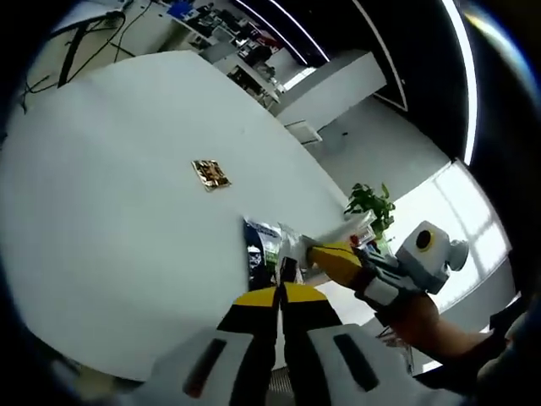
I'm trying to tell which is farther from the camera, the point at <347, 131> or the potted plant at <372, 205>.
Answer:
The point at <347, 131>.
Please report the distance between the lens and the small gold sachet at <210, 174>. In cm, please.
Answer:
30.5 cm.
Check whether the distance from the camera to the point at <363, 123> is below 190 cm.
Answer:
No.
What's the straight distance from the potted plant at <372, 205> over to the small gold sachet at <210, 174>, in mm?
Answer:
956 mm.
